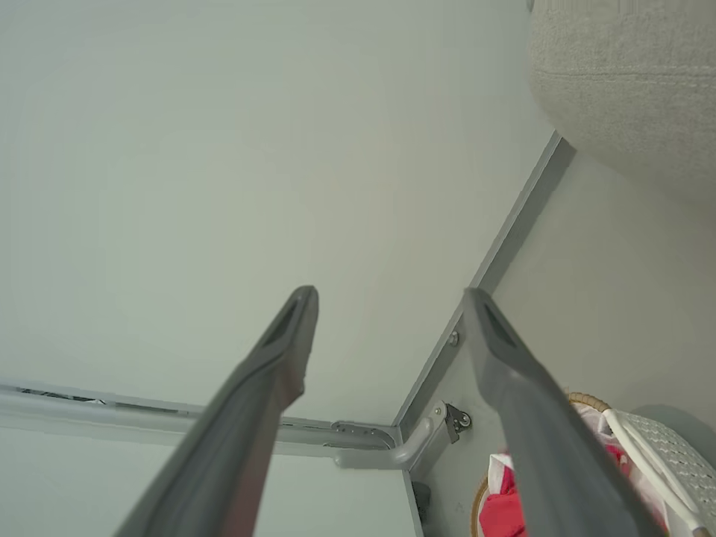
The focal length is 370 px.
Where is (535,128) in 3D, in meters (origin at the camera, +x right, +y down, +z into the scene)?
(0.313, -0.246, 0.620)

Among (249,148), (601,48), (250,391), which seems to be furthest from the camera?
(249,148)

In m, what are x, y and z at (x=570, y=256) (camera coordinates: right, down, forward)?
(0.375, -0.020, 0.622)

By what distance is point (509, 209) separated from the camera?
0.691m

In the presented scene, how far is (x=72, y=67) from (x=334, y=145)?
0.381 metres

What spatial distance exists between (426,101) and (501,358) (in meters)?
0.589

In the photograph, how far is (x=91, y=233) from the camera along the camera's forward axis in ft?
2.055

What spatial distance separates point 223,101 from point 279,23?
139 mm

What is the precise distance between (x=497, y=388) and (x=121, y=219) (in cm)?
69.7

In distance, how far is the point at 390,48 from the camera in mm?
545

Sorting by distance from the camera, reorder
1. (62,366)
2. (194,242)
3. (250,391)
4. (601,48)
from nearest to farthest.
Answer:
1. (250,391)
2. (601,48)
3. (194,242)
4. (62,366)

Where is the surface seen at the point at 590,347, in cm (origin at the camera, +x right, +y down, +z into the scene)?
(36.1, 12.3, 54.4)

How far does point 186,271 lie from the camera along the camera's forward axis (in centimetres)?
68.6

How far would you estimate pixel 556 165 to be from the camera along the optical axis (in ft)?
2.245

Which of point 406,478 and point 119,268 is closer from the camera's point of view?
point 119,268

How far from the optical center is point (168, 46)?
518mm

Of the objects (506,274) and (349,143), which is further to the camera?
(506,274)

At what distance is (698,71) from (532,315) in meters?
0.569

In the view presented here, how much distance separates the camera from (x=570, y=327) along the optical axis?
23.15 inches

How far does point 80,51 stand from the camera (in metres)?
0.504

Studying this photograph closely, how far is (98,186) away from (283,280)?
1.103 ft

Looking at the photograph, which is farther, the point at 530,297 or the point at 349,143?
the point at 530,297

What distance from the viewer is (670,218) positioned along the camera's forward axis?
18.45 inches
